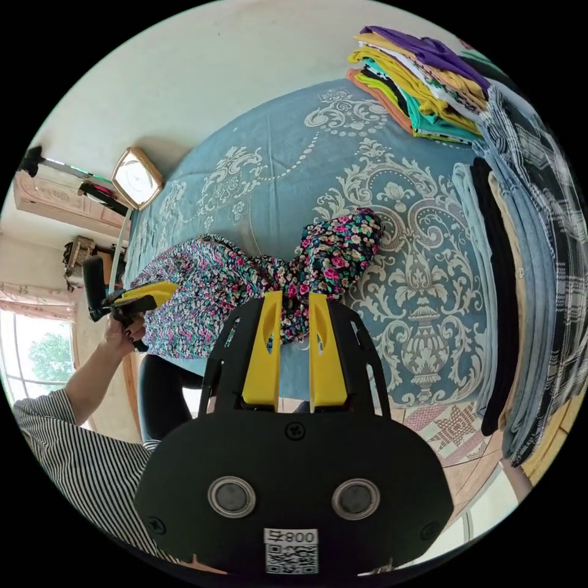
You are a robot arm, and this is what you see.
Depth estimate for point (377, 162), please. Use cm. 24.7 centimeters
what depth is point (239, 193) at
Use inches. 15.5 inches
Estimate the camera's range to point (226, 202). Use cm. 40.9 centimeters
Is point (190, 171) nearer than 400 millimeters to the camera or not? no
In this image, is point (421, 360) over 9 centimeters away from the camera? yes
